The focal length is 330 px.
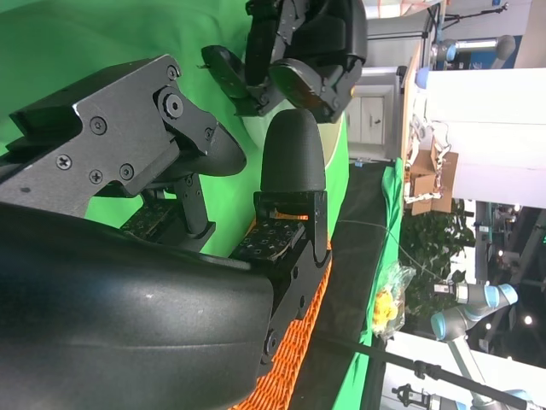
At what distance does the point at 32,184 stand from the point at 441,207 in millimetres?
2655

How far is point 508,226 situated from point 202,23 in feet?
16.988

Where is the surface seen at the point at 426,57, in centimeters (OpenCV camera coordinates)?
(102.8, -100.3, 224.9)

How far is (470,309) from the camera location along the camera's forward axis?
119.5 centimetres

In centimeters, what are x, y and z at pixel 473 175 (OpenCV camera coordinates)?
(146.8, -21.5, 245.9)

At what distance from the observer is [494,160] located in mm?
2326

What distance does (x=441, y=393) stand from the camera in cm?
131.7

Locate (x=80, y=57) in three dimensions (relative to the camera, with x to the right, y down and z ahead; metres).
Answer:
(-0.135, -0.101, 0.226)

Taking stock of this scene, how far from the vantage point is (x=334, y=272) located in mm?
1054

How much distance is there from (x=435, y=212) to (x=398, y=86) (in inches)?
38.72

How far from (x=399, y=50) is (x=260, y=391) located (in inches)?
91.99

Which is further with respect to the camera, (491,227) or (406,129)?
(491,227)

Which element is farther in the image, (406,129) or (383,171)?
(406,129)

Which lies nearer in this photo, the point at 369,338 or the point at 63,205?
the point at 63,205

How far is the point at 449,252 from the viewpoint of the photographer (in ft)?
14.188

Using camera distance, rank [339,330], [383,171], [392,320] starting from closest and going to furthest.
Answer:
[339,330]
[392,320]
[383,171]

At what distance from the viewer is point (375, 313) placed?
1.027m

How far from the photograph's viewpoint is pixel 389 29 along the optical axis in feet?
7.338

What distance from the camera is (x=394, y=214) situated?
124.6 cm

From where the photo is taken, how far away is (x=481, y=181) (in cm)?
246.9

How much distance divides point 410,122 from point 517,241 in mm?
3503

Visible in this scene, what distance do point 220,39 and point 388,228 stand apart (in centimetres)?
94.3

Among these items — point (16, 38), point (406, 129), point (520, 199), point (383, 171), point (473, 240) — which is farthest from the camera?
point (473, 240)
